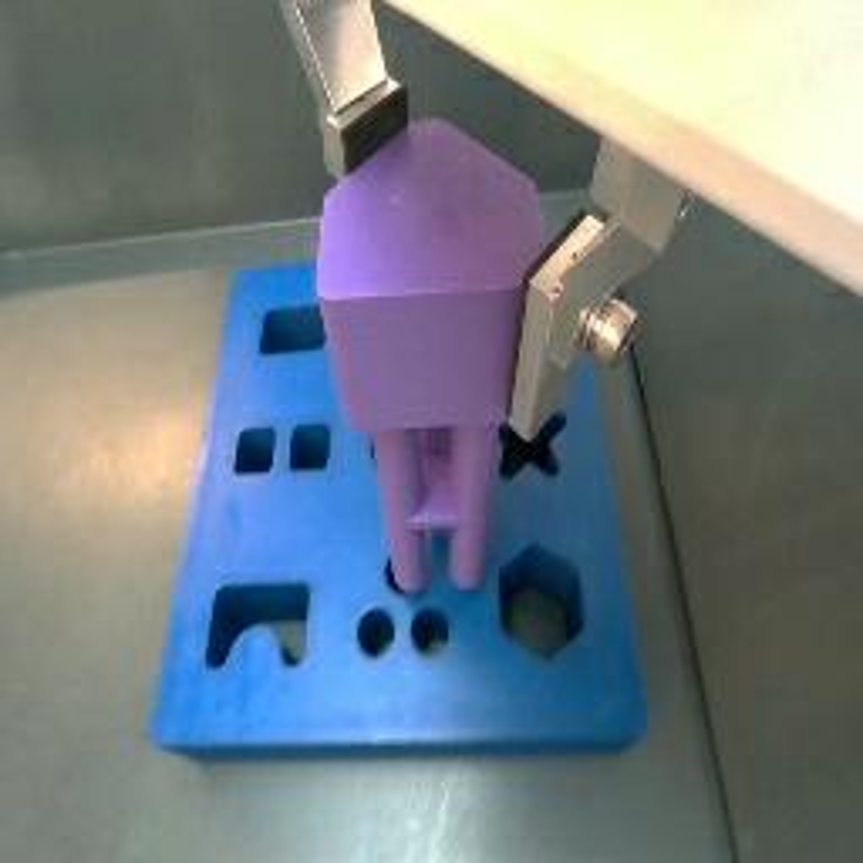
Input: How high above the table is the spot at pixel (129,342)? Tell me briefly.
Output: It's 0.0 centimeters up.
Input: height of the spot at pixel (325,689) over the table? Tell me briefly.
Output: It's 4.9 centimeters up.
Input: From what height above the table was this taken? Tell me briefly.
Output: The camera is at 30.0 centimeters.
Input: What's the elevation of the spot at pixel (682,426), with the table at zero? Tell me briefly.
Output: It's 2.2 centimeters up.
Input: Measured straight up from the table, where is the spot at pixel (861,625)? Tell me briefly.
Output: It's 6.4 centimeters up.
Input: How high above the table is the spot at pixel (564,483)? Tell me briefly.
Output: Its height is 4.8 centimeters.
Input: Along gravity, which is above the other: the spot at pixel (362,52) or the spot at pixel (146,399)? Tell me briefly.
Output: The spot at pixel (362,52) is higher.
